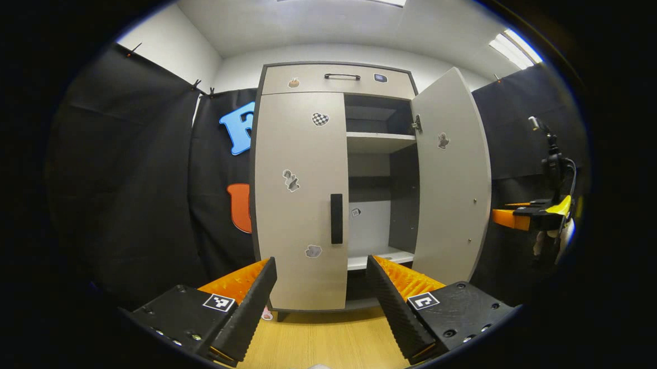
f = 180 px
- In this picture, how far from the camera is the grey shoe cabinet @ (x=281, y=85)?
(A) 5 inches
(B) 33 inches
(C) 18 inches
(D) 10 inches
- (C)
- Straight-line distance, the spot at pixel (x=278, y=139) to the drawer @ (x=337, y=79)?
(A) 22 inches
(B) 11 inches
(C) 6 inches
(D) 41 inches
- (B)
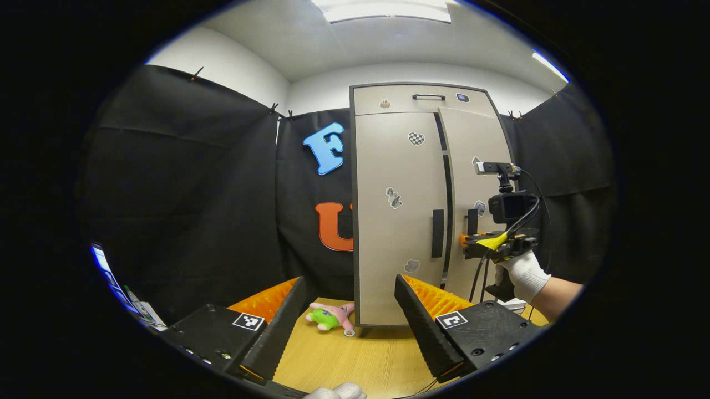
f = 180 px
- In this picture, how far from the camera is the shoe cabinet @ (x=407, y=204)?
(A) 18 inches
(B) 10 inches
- (A)
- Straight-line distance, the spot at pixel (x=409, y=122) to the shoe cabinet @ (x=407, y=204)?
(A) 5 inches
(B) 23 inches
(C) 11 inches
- (C)
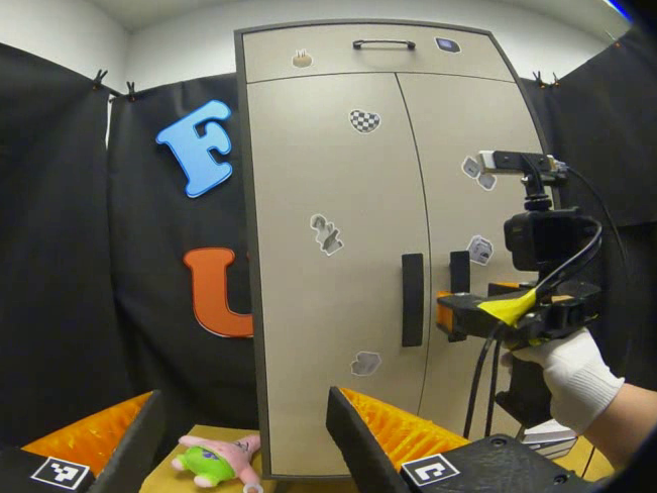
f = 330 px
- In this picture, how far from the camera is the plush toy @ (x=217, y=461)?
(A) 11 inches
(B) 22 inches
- (B)
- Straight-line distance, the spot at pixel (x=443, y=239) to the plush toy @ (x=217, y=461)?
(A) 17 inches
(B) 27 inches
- (B)
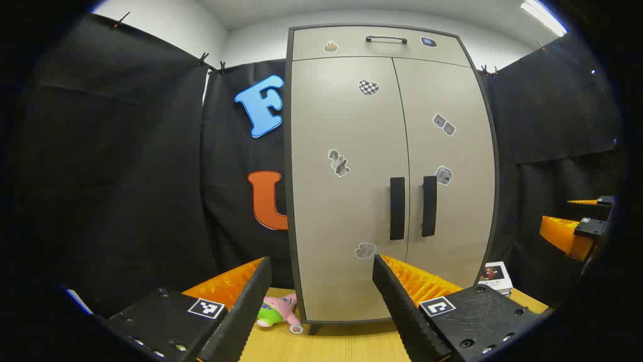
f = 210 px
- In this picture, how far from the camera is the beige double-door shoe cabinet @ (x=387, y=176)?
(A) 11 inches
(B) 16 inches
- (B)
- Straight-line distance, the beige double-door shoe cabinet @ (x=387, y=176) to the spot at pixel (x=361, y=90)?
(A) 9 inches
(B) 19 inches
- (A)
